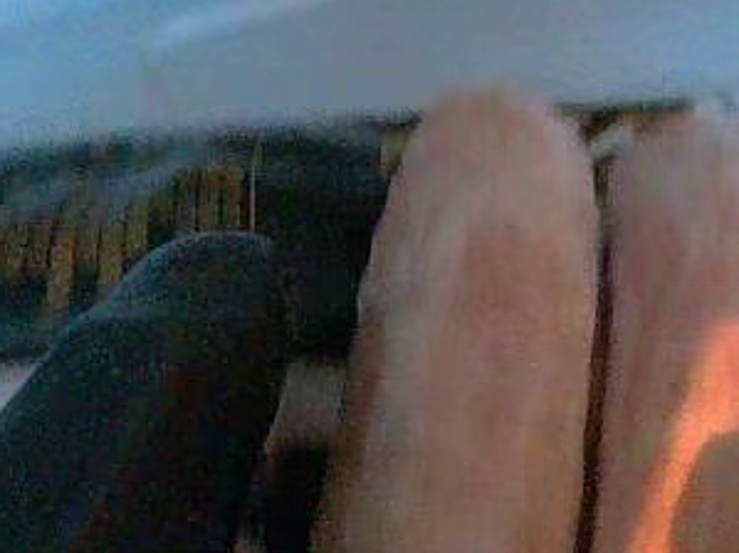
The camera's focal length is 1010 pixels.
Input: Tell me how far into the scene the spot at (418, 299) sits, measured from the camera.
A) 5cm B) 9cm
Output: B
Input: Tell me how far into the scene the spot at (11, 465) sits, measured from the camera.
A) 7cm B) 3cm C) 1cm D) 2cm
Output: A
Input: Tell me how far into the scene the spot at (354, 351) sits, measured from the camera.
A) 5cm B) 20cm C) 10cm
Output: C
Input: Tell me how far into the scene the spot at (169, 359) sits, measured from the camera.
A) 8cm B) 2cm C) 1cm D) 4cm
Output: A
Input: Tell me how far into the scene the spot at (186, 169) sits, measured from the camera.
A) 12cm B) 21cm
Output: A
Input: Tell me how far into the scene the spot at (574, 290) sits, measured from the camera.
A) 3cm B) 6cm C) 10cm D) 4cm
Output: C
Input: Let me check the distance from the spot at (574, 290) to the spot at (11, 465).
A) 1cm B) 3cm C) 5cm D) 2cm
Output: C
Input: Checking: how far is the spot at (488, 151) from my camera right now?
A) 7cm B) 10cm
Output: B
